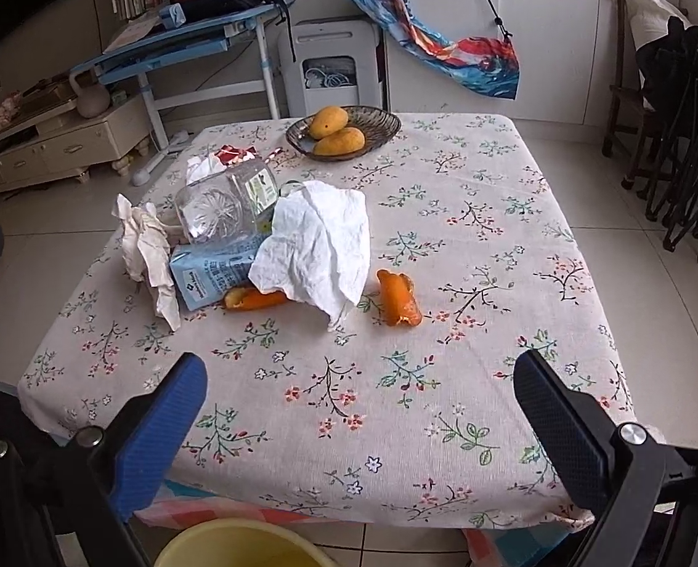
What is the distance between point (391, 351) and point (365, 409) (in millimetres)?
46

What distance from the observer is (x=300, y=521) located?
0.384m

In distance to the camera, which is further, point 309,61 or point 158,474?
point 309,61

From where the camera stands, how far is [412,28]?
1003mm

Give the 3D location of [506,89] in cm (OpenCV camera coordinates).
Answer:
(54.9, -66.6, 110.7)

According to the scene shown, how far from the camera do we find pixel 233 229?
268 mm

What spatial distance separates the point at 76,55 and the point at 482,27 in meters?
1.969

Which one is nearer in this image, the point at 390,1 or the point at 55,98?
the point at 390,1

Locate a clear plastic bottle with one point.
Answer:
(223,204)

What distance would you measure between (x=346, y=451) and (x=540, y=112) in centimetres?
145.1

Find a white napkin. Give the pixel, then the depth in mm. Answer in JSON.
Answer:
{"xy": [319, 247], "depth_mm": 268}

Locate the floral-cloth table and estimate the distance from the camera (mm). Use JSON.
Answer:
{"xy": [438, 393], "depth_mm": 224}

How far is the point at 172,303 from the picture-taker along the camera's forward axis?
27.8cm

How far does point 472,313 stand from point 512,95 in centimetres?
120.4

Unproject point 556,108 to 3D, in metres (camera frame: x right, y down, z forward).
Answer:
(0.801, -0.659, 1.183)

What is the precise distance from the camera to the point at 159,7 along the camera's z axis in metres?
1.040

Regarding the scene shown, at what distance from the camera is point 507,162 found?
0.398 meters

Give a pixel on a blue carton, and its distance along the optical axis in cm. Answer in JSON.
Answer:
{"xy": [214, 273], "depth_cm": 26.8}

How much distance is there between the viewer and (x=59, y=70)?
4.535 feet

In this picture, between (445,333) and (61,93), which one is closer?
(445,333)

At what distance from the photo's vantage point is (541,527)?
0.209 m
